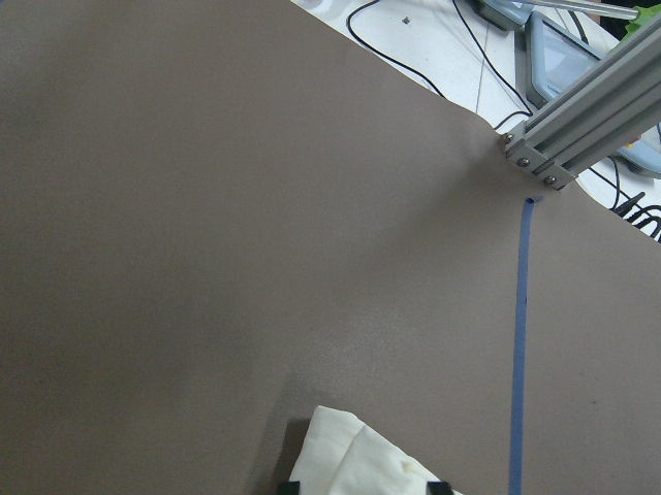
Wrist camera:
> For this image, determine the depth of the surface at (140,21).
~315 mm
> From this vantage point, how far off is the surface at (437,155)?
~395 mm
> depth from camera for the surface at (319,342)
~273 mm
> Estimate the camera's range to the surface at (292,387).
~254 mm
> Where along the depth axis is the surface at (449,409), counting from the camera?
~293 mm
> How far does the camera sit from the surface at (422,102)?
~417 mm
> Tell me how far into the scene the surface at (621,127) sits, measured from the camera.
~377 mm
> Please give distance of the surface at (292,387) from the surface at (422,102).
~277 mm
